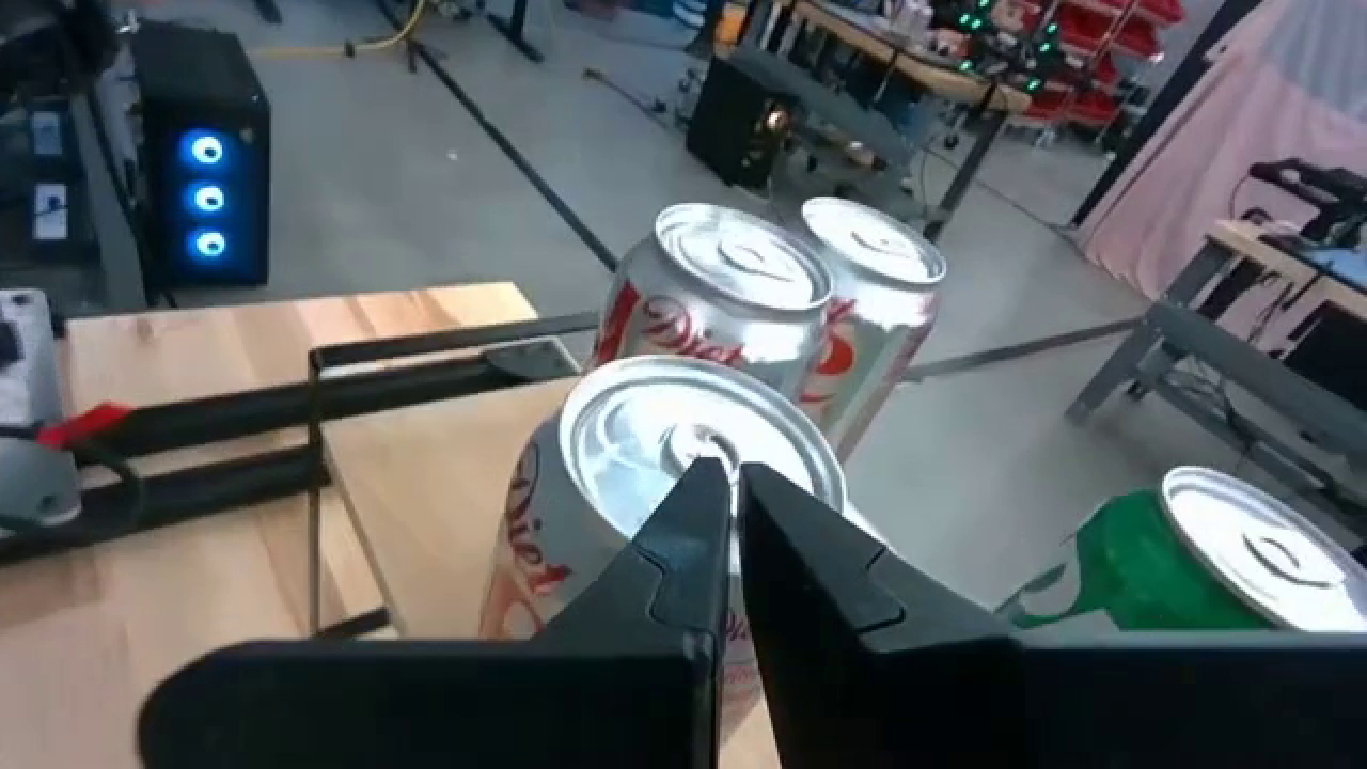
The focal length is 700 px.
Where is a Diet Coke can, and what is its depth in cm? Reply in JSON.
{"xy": [885, 263], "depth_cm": 22.7}
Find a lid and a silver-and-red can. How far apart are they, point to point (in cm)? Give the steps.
Lid: pixel (748, 257), depth: about 19.8 cm
Silver-and-red can: pixel (718, 297), depth: about 18.0 cm
Difference in the image plane: about 1.7 cm
Depth difference = 19.8 - 18.0 = 1.8 cm
Distance = sqrt(difference in the image plane^2 + depth difference^2) = sqrt(1.7^2 + 1.8^2) = 2.5 cm
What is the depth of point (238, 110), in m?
1.443
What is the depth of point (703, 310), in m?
0.180
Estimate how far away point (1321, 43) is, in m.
3.275
